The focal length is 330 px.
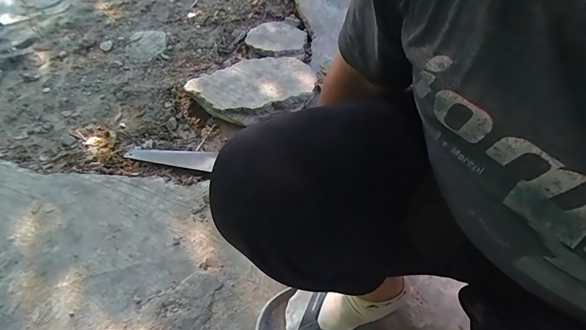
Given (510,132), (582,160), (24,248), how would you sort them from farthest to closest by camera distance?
(24,248) > (510,132) > (582,160)

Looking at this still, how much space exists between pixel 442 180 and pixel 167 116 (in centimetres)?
82.7

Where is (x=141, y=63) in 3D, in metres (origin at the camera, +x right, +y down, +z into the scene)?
(-0.508, -0.340, 1.099)

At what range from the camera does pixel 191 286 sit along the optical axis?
2.154 ft

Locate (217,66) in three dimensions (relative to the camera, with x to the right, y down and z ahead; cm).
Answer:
(-25.0, -32.5, 108.4)

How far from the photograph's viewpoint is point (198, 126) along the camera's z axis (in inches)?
36.87

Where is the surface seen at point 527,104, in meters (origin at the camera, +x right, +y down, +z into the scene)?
(0.138, -0.035, 0.193)

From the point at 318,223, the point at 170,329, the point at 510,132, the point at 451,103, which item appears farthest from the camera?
the point at 170,329

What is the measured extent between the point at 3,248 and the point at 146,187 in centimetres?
30.3

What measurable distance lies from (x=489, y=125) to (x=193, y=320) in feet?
1.987

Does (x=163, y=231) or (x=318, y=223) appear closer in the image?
(x=318, y=223)

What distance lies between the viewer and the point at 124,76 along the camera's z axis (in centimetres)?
105.7

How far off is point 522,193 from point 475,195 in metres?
0.041

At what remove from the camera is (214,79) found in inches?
38.34

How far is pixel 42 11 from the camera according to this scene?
1.295 metres

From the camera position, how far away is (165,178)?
2.685ft

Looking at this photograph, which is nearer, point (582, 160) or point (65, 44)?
point (582, 160)

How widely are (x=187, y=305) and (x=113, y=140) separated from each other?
1.707 feet

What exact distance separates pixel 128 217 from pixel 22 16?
106.7cm

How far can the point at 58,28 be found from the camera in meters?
1.266

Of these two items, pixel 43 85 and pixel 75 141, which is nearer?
pixel 75 141

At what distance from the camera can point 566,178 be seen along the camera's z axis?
0.185 meters

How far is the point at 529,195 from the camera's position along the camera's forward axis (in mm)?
232
